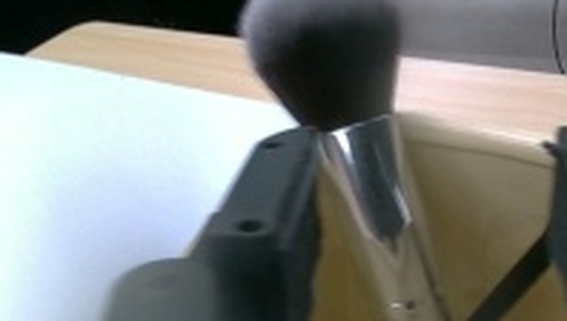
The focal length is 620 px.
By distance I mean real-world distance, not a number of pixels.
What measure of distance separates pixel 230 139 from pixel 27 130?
155 mm

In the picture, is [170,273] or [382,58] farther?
[382,58]

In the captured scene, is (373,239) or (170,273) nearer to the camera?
(170,273)

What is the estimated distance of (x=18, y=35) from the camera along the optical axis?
111.1 centimetres

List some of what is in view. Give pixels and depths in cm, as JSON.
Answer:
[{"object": "makeup brush", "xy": [365, 181], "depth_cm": 12.6}]

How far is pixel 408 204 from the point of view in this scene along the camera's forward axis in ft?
0.421

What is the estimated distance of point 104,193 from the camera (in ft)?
1.171

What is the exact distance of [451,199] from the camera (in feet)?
0.500

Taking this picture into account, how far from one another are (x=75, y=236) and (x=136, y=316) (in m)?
0.283

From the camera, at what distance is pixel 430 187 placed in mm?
154

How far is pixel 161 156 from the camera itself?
14.61 inches

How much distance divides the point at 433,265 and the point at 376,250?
0.046 feet

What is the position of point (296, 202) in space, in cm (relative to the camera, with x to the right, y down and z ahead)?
(0.2, 0.5, 8.2)

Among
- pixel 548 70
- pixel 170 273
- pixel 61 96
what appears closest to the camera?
pixel 170 273

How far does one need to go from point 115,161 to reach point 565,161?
32.6 centimetres

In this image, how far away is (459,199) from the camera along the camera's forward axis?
15.1 centimetres

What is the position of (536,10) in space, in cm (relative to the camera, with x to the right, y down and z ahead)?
(59.3, -35.2, 137.3)

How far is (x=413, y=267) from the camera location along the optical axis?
0.126 metres
